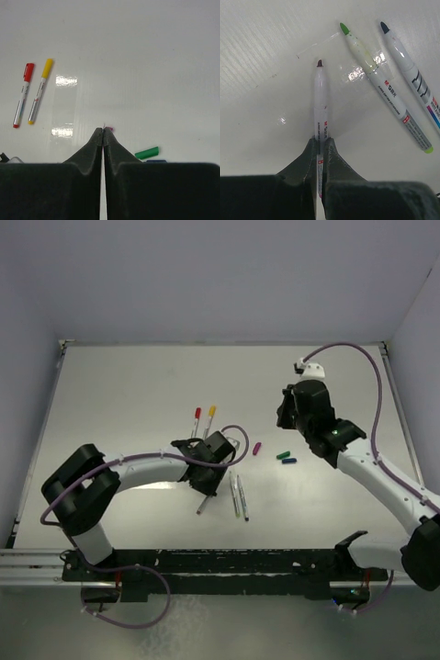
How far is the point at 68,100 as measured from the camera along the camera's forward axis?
35.8 cm

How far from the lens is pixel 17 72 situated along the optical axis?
391mm

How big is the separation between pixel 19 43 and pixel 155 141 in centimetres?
36.2

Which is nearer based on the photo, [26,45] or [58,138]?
[58,138]

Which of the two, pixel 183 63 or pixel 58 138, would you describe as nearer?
pixel 183 63

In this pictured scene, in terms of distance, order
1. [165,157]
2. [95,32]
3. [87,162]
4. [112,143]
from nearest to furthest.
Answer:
[87,162], [112,143], [165,157], [95,32]

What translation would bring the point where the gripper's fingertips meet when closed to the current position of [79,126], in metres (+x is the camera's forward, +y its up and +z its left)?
(0.197, -0.014, 0.053)

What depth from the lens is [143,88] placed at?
1.086 feet

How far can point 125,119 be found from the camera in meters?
0.331

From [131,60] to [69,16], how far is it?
0.172 m

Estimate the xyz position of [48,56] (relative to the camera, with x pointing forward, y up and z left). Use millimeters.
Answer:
(380, 115, 131)

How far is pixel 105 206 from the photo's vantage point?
12.54 inches

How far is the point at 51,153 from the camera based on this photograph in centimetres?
35.1

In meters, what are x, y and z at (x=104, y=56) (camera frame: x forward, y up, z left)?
(0.354, 0.104, 0.010)

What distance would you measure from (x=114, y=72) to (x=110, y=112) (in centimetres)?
7.7

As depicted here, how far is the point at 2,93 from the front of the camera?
392mm

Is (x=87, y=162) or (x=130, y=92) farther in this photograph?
(x=130, y=92)

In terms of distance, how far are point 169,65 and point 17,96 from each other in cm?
31.8

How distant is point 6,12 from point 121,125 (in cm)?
38.4

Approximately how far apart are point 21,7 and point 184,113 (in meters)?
0.425

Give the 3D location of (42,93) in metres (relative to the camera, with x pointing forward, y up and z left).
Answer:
(0.372, 0.035, 0.142)

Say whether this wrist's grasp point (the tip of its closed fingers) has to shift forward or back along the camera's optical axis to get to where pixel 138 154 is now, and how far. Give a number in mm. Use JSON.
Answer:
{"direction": "forward", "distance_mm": 164}

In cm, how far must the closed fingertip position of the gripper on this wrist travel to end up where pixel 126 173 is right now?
11.6

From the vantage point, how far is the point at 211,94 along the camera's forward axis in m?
0.307

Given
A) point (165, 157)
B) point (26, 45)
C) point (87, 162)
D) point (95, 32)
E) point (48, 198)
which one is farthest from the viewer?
point (26, 45)

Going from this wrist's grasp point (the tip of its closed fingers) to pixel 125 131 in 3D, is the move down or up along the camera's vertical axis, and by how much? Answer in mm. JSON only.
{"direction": "down", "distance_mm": 22}

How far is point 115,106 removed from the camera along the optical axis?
337 mm
